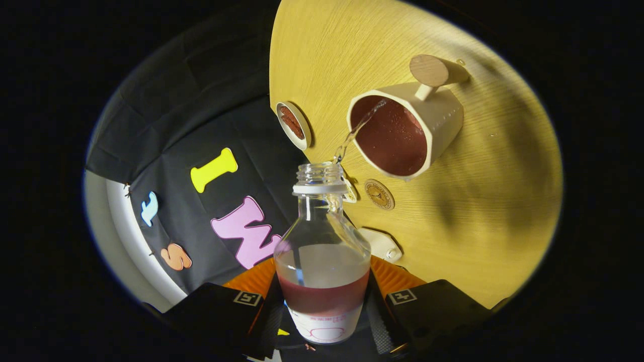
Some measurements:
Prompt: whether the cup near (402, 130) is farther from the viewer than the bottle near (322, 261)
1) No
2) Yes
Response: 2

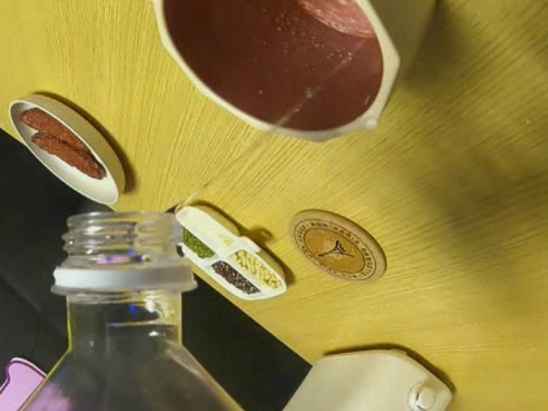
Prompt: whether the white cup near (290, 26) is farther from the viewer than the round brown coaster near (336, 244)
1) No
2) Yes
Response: 1

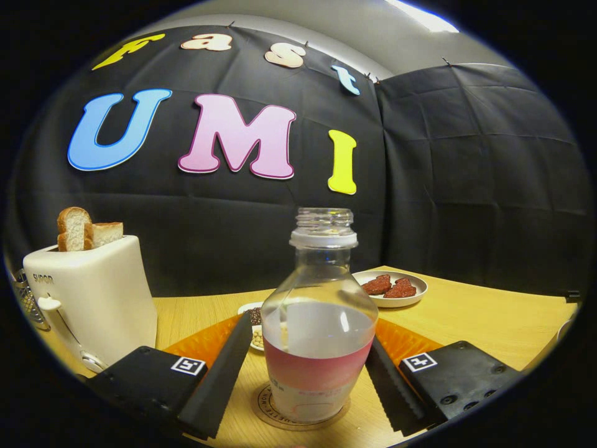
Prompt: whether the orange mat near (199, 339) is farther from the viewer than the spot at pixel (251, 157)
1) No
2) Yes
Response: 1

